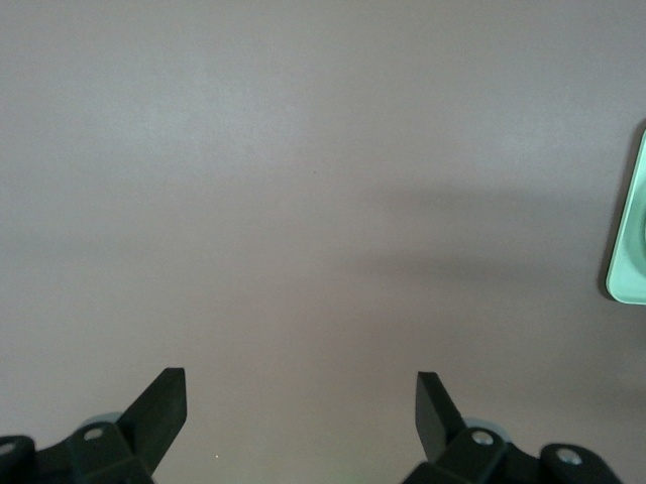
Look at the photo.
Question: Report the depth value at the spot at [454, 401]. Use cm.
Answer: Approximately 60.7 cm.

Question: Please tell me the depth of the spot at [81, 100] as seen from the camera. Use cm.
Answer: The camera is 51.9 cm from the spot at [81, 100].

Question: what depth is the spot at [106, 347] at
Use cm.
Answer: Depth: 59.4 cm.

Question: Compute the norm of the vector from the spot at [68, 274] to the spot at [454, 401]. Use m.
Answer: My estimate is 0.615 m.

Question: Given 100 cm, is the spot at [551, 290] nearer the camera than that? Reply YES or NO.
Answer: YES

